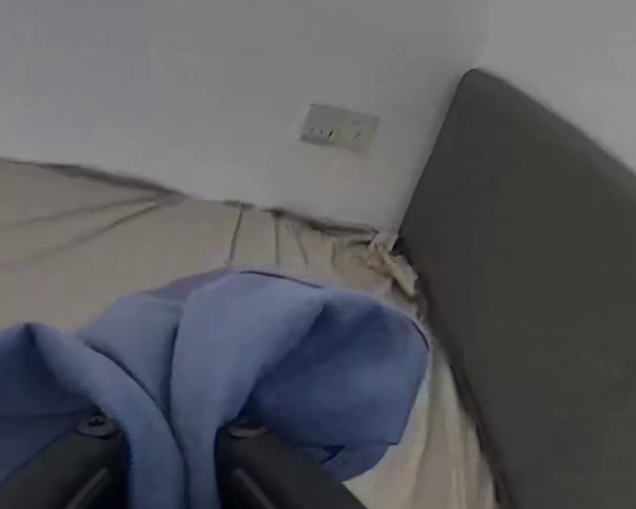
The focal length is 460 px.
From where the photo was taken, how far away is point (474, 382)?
85.6cm

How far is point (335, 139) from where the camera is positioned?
1112 millimetres

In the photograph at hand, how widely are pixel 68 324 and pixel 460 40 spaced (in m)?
1.046

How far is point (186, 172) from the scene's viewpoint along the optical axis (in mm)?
1083

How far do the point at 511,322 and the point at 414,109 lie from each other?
0.570 m

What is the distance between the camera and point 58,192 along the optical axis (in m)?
0.918

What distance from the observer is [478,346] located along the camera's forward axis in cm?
86.9

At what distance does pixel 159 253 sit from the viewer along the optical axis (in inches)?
35.21

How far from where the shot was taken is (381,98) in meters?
1.070

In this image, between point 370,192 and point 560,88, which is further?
point 370,192

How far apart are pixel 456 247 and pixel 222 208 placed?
1.840 feet

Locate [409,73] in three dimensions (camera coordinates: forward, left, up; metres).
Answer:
(1.046, -0.237, 0.417)

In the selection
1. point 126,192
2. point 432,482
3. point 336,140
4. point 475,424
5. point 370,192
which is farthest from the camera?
point 370,192

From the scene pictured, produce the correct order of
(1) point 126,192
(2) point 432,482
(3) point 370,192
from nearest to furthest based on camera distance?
(2) point 432,482 → (1) point 126,192 → (3) point 370,192

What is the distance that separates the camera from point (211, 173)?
1098 mm

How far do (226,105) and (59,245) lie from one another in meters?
0.491

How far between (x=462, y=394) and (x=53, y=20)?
3.772ft

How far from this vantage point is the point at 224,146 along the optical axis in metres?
1.061

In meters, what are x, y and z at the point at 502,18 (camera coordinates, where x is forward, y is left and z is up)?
(0.983, -0.484, 0.536)

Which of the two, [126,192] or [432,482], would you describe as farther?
[126,192]

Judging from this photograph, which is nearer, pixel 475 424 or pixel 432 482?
pixel 432 482

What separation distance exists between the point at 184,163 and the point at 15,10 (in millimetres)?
548

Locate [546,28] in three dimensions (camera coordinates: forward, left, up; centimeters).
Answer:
(85.7, -52.5, 44.9)
